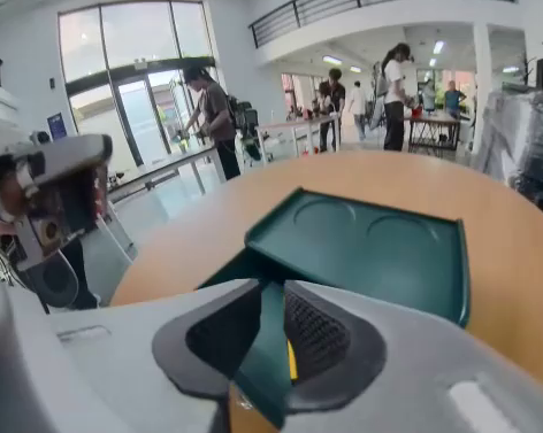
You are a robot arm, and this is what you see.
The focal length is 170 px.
[request] What's the depth of the spot at [137, 145] in this frame? Reply in plain English.
[reply] 9.4 feet from the camera.
[request] Estimate the distance that separates the spot at [171, 247] and the spot at [194, 106]. Reply in plain English.
[reply] About 14.0 feet, straight-line.
[request] Camera-to-spot at [222, 115] range? Reply in plain English.
[reply] 4.7 feet, roughly.
[request] I'm trying to figure out if the spot at [171, 247] or the spot at [160, 125] is closer to the camera. Which? Reply in plain English.
[reply] The spot at [171, 247] is closer.
[request] Tell me the distance between the camera and the spot at [194, 106]. Reply in plain English.
[reply] The camera is 11.0 feet from the spot at [194, 106].
[request] Estimate the camera's range to the spot at [384, 111]. Reply in plain English.
[reply] Maybe 5.6 feet.
[request] Please report the distance between the lens and the spot at [232, 47]. Reply in plain English.
[reply] I'd estimate 10.1 feet.
